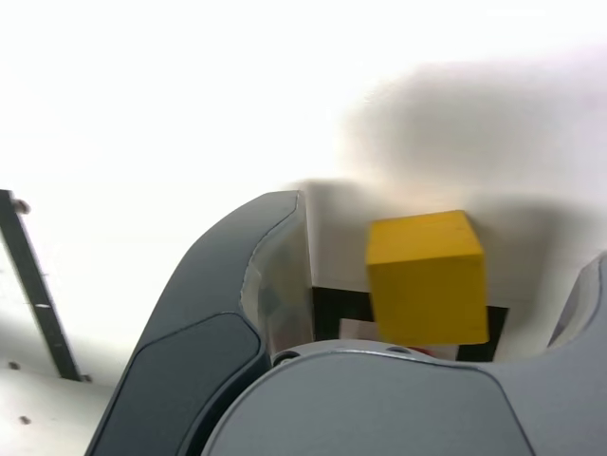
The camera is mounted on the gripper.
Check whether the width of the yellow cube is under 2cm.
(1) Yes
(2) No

(2) No

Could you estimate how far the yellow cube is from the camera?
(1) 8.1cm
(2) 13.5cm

(2) 13.5cm

